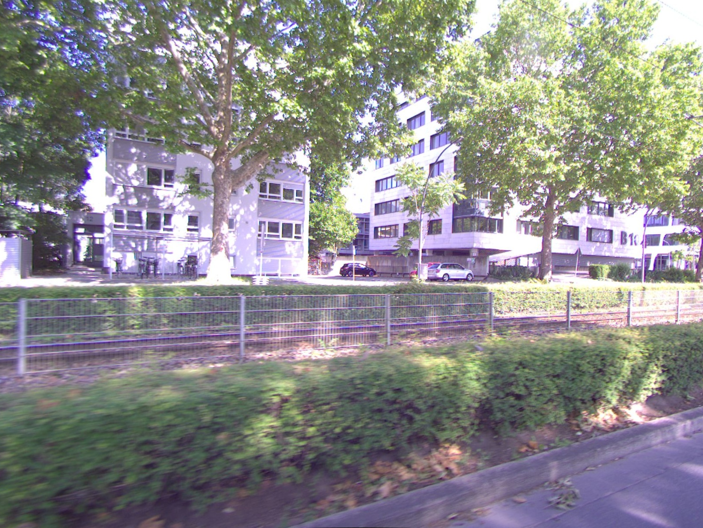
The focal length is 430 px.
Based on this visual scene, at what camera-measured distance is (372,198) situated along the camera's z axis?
6365 centimetres

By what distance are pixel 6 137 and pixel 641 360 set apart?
23637 millimetres

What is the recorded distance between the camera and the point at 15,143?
748 inches

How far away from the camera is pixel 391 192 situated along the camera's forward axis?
59.0 metres

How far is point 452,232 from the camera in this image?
47521mm

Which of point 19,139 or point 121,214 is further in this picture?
point 121,214

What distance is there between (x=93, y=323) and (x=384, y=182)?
59.4 meters

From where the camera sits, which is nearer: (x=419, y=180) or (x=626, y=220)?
(x=419, y=180)

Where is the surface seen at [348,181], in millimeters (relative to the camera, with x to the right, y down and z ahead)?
(-394, -9358, 51600)

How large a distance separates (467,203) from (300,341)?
41190mm

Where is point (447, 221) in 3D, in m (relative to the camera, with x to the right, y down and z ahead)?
(10.82, -4.51, 48.33)

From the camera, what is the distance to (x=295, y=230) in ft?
118

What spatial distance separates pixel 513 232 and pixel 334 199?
2039 centimetres

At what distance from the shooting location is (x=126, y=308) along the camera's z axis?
8420mm

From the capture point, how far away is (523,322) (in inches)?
424

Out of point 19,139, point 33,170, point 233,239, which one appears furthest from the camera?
point 233,239

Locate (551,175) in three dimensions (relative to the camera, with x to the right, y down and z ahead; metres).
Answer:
(12.75, -5.41, 27.27)

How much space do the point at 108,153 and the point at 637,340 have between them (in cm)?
3126

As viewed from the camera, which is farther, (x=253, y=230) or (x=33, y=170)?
(x=253, y=230)

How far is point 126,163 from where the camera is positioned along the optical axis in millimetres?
28981

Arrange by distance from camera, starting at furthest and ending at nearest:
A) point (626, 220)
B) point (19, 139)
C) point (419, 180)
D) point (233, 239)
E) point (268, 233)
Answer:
point (626, 220)
point (268, 233)
point (233, 239)
point (419, 180)
point (19, 139)

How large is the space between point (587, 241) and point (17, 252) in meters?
55.9

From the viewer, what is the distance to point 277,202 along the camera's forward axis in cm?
3378
